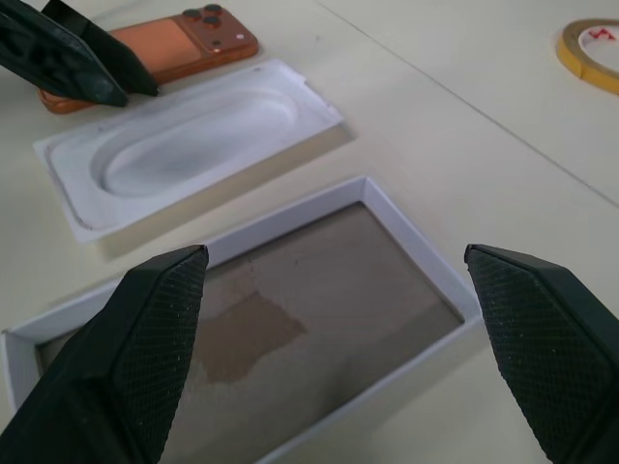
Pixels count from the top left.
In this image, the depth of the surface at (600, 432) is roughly 0.059 metres.
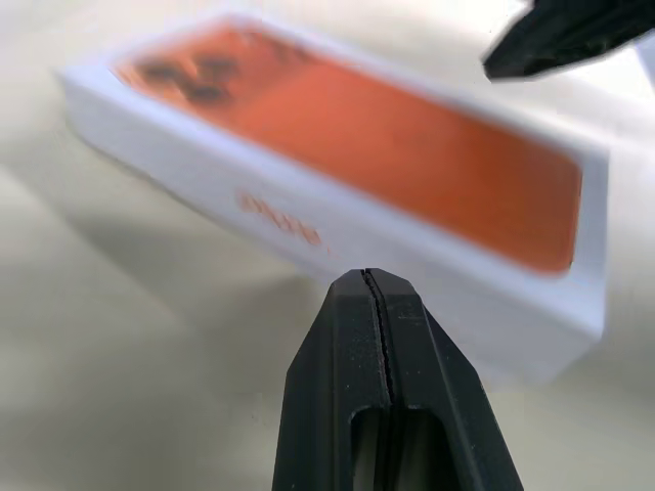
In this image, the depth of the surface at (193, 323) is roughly 0.127 metres.
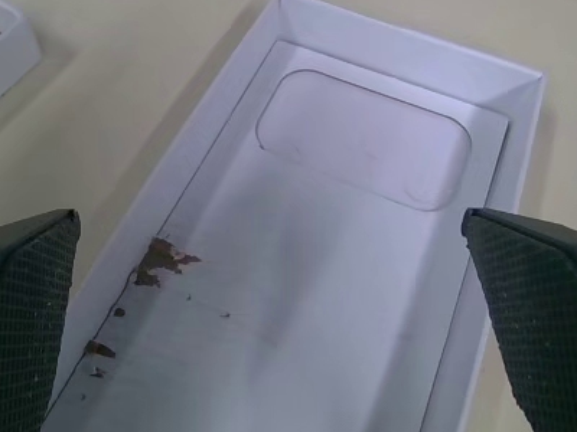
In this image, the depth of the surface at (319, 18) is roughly 0.227 metres.
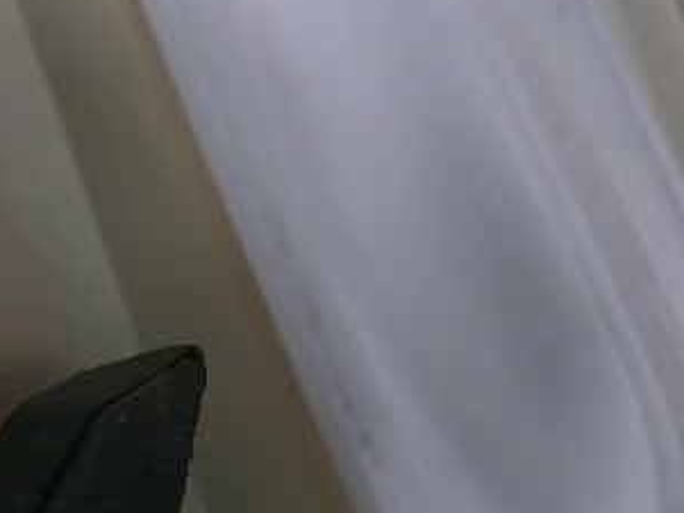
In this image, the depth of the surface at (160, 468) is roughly 0.088 metres.
